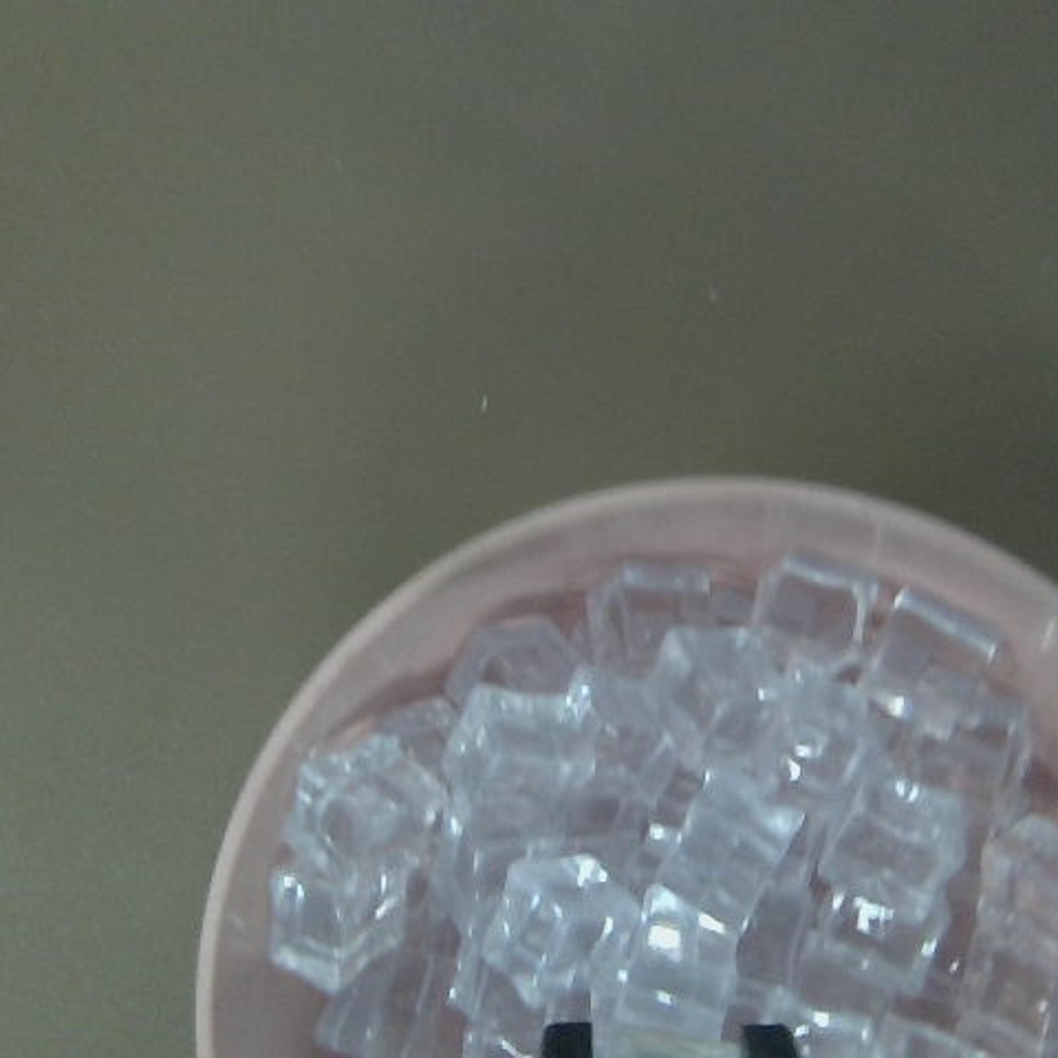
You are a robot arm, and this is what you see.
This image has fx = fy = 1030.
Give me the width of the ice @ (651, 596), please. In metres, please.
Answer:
0.03
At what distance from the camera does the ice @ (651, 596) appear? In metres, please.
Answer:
0.23
